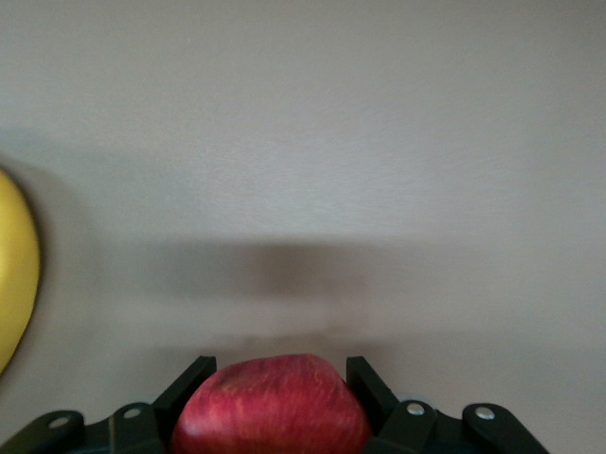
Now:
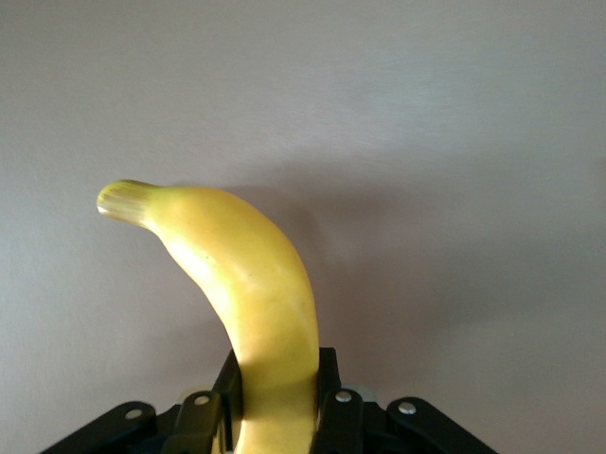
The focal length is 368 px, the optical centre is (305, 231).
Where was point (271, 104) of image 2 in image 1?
[67, 133]
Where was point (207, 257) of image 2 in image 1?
out of view
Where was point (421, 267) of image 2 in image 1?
[153, 326]
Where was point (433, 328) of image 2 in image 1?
[147, 389]
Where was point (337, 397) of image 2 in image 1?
on the gripper
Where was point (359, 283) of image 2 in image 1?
[92, 322]
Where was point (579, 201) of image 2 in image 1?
[303, 312]
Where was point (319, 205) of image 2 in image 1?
[79, 237]
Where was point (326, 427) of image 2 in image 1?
on the gripper
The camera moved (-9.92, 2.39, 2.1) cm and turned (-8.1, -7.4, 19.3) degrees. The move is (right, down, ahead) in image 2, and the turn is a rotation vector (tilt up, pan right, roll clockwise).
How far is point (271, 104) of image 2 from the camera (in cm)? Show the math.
Same point in image 1: (67, 133)
Lens distortion: small
Corrected for the turn = (67, 133) rotated by (8.1, 7.4, -19.3) degrees = (97, 160)
Parallax in x = 97 − 271 = -174 px
Pixels from centre = 97 − 305 = -208 px
Depth = (focal length × move right − pixels from centre × move ahead) / parallax = (368 × (-9.92) − (-208) × 2.1) / (-174) = (-3650.56 − (-436.8)) / (-174) = -3213.76 / (-174) = 18.5 cm
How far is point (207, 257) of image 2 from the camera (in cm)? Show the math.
Same point in image 1: out of view, so can't triangulate
Estimated depth ≈ 13.4 cm
